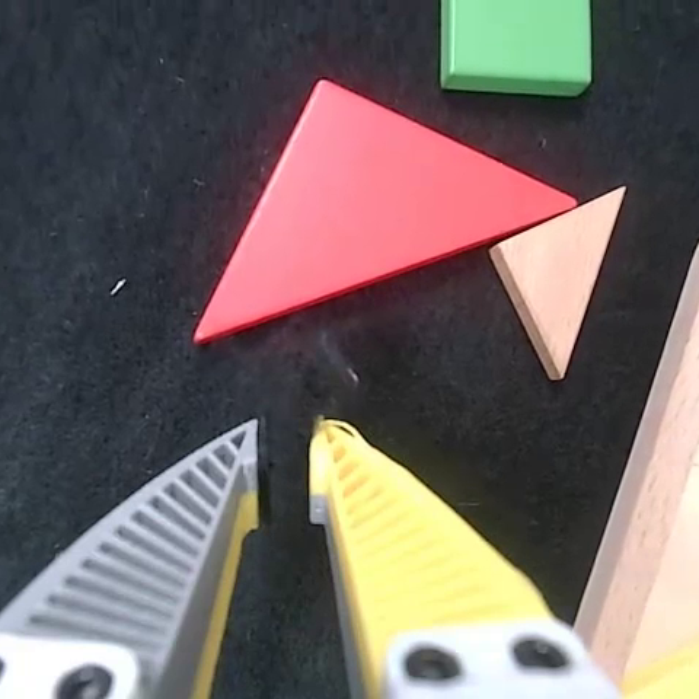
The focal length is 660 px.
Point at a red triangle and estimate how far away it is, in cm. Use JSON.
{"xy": [372, 197], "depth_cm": 14.8}
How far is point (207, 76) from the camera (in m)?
0.159
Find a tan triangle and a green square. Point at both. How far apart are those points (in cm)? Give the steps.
Tan triangle: at (546, 265), depth ≈ 15.2 cm
Green square: at (524, 47), depth ≈ 15.7 cm
Gap across the image ≈ 5.2 cm
Depth gap = 15.7 - 15.2 = 0.5 cm
Total distance = √(gap across the image² + depth gap²) = √(5.2² + 0.5²) = 5.2 cm
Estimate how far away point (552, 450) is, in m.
0.155
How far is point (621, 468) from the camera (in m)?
0.155
